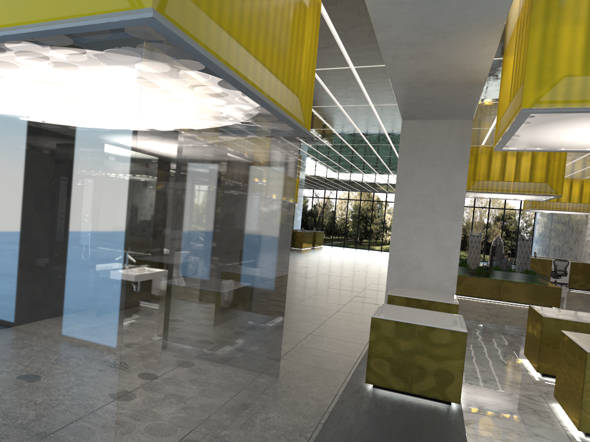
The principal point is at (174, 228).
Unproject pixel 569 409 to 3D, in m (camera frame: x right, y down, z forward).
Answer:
(5.49, 2.53, 6.87)

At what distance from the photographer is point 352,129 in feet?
57.7

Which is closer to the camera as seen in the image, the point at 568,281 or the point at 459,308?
the point at 459,308

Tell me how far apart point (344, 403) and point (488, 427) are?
1829 mm

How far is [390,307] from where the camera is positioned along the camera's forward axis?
8515 mm

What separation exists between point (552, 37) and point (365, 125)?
1083 centimetres

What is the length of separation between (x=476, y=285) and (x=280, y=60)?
17241mm

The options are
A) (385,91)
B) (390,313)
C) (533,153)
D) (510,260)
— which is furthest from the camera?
(510,260)

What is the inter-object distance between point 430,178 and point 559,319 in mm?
4730

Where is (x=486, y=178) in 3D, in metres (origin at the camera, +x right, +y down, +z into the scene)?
(11.84, -1.90, 18.71)

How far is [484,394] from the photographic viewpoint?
7856 mm

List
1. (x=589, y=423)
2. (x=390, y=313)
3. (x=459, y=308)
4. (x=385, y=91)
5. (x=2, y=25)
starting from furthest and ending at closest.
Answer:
1. (x=459, y=308)
2. (x=385, y=91)
3. (x=390, y=313)
4. (x=589, y=423)
5. (x=2, y=25)

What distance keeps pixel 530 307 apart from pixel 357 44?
6479mm

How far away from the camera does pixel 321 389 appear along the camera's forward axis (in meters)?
7.45

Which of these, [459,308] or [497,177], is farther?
[497,177]

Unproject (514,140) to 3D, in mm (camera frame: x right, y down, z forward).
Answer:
(5615, -1465, 8144)

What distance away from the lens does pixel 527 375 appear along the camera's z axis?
9140 millimetres

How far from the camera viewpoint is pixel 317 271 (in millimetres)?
24846

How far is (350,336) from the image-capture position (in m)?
11.1

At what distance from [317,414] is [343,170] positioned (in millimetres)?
27310

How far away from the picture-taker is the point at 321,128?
58.6ft

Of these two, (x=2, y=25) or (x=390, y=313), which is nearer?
(x=2, y=25)

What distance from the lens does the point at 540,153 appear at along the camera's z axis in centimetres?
1791
